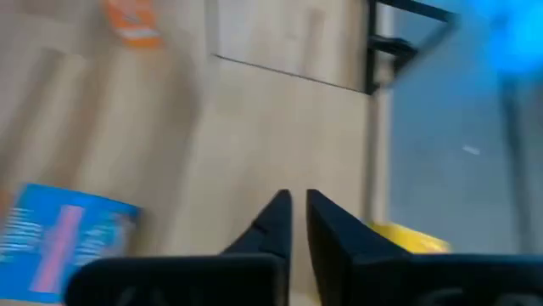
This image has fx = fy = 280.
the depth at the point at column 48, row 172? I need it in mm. 300 millimeters or so.
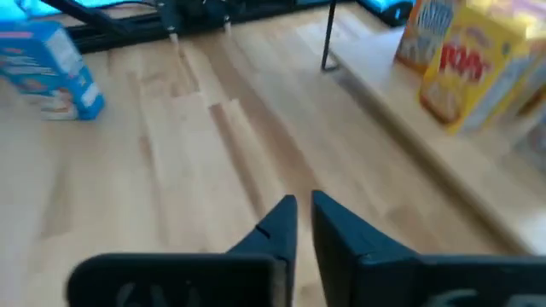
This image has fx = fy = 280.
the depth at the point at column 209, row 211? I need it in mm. 308 millimeters or so.
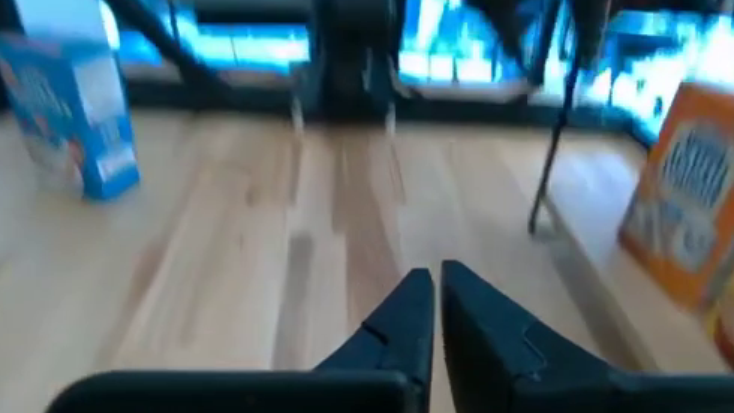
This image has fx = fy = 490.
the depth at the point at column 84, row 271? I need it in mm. 345 millimeters or so.
